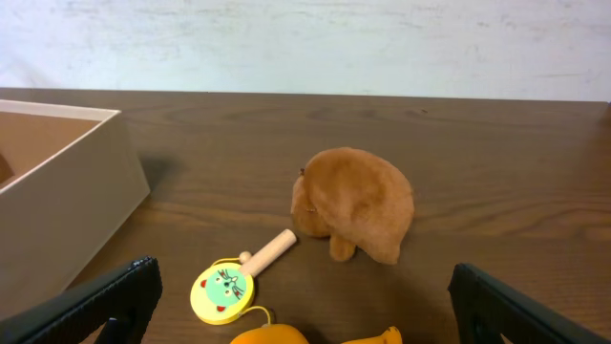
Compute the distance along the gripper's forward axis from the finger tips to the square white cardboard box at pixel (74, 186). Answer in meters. 0.150 meters.
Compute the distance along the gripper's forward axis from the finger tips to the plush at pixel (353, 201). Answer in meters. 0.142 meters.
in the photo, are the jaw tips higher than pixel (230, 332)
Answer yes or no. Yes.
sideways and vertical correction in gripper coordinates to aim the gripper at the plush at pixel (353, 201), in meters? 0.039 meters right and 0.053 meters down.
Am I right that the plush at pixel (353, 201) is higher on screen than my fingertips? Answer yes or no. Yes.
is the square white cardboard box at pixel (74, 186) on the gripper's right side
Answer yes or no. No.
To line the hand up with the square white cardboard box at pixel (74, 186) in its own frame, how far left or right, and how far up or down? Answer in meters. 0.187 meters left and 0.045 meters down.
